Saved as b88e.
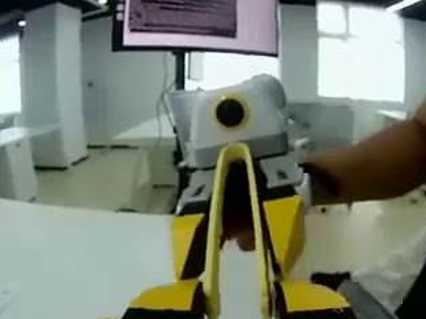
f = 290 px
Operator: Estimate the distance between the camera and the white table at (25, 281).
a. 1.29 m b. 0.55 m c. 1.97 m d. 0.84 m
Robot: b.
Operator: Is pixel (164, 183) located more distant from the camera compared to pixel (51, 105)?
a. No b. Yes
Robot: a.
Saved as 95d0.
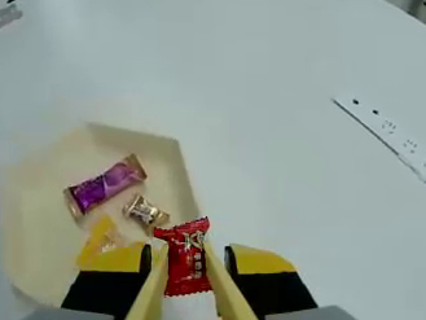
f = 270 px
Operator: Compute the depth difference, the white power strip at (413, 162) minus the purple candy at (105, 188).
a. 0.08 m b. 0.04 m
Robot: b.
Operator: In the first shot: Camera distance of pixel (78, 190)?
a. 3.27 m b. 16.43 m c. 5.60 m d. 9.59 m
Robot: a.
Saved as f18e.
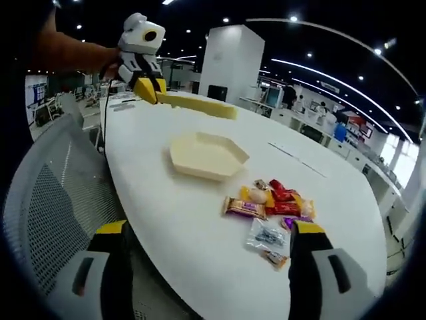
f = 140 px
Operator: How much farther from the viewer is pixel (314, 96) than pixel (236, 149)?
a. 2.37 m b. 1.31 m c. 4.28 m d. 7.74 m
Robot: c.
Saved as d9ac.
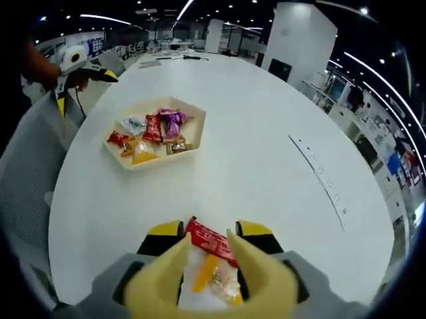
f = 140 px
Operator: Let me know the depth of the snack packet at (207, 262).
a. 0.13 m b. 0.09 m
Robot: a.
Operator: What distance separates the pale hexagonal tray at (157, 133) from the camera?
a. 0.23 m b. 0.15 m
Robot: a.
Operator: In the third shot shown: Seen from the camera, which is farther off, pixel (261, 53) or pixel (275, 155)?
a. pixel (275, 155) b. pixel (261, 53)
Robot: b.
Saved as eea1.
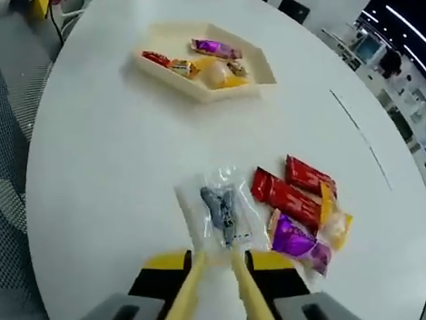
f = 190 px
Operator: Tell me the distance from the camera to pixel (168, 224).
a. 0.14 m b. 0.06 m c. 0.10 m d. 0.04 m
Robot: a.
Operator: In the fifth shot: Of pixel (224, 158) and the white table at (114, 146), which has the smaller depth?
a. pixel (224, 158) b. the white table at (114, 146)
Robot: b.
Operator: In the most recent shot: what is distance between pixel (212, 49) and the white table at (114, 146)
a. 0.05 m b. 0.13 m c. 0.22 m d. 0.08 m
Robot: c.
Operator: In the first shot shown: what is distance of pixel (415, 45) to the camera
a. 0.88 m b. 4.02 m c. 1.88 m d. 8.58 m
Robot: b.
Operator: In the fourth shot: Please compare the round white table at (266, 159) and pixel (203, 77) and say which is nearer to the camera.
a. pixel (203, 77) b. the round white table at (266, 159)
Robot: b.
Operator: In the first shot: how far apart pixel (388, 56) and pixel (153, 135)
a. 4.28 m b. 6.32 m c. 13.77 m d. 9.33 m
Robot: a.
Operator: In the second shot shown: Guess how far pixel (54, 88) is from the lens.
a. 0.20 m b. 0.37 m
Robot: b.
